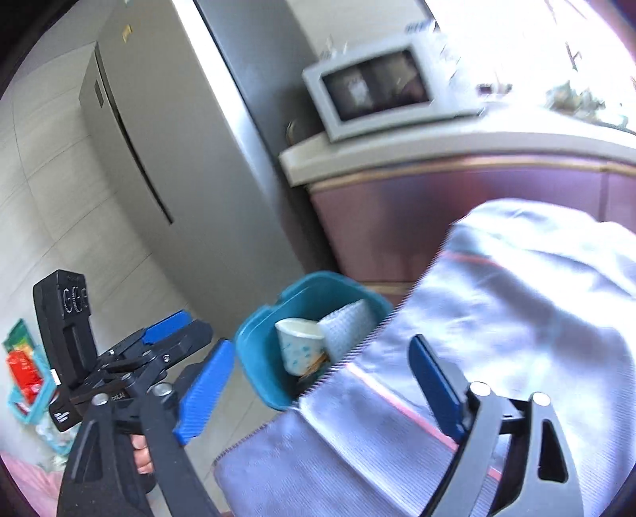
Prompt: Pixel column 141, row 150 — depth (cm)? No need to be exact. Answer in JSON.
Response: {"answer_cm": 58}

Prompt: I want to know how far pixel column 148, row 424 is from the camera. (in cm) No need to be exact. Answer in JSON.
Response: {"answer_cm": 5}

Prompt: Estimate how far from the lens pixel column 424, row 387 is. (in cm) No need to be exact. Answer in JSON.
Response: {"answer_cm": 9}

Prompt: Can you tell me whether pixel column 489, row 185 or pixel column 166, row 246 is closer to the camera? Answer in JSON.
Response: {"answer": "pixel column 489, row 185"}

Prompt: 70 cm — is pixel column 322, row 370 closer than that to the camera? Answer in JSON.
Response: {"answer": true}

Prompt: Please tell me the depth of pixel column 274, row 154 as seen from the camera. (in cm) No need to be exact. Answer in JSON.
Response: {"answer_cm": 54}

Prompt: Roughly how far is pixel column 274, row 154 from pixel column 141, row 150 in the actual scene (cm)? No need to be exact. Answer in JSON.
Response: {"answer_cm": 51}

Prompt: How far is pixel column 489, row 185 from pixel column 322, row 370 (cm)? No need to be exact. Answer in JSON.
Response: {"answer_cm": 45}

